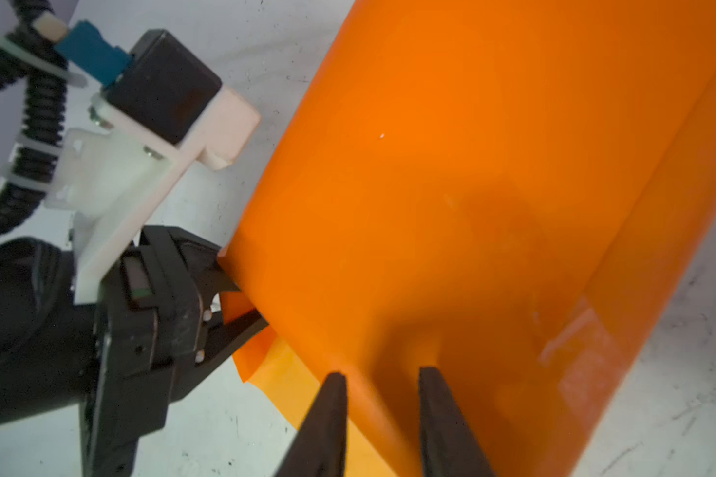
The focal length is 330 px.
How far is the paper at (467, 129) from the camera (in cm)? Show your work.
True size ≈ 13.8 cm
Edge pixels: (328, 51), (692, 256)
Size in pixels = sqrt((692 - 328)^2 + (256 - 51)^2) = 418 px
Depth = focal length * true size / size in pixels = 330 * 13.8 / 418 = 10.9 cm
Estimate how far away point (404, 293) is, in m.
0.11
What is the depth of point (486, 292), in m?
0.10
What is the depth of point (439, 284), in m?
0.10
